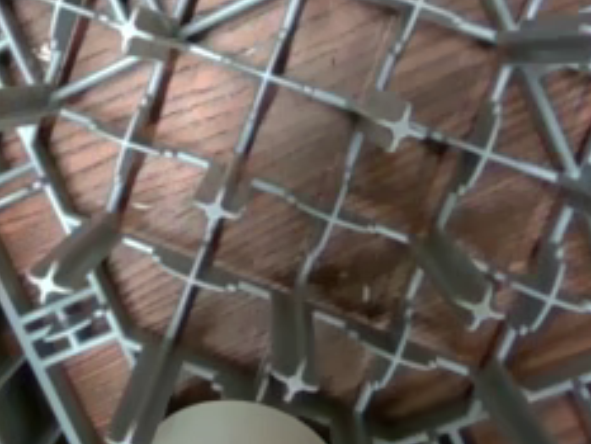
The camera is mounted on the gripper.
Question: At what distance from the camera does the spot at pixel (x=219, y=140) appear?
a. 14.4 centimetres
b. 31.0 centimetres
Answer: b

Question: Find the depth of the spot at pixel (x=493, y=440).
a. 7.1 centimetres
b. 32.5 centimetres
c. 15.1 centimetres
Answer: b

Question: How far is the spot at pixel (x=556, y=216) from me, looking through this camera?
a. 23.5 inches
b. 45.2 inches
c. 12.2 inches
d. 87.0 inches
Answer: c

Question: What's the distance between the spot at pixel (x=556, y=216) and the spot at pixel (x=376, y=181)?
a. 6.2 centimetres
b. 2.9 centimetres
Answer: a

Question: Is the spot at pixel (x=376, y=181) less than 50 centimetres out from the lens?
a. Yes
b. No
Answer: a

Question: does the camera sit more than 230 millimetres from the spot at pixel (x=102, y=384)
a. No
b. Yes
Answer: b

